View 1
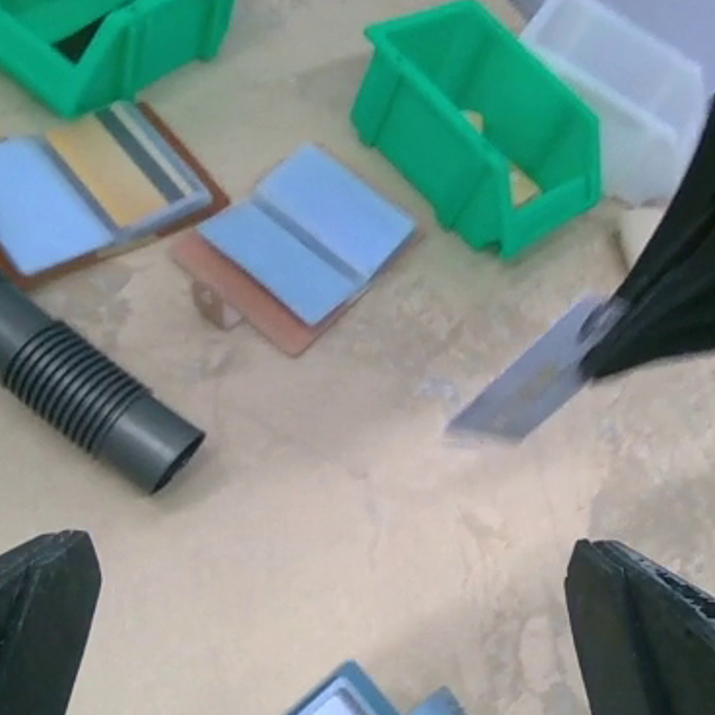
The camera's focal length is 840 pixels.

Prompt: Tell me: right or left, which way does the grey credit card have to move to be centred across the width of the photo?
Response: left

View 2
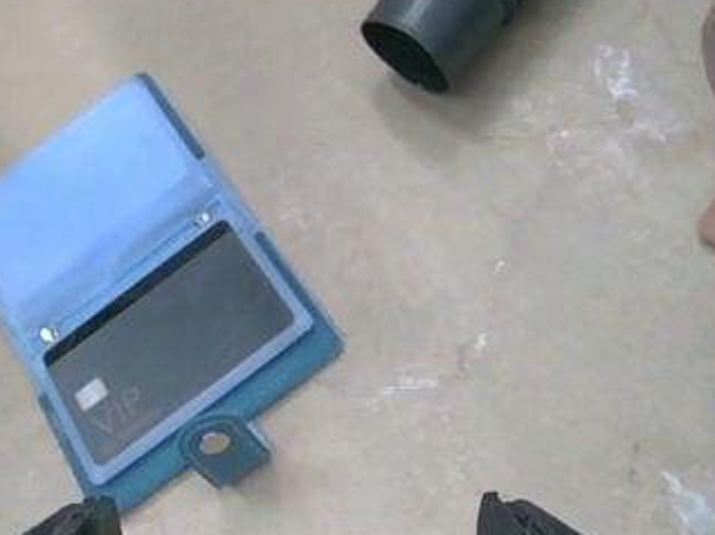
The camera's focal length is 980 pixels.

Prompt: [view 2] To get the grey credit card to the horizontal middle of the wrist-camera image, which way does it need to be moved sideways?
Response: right

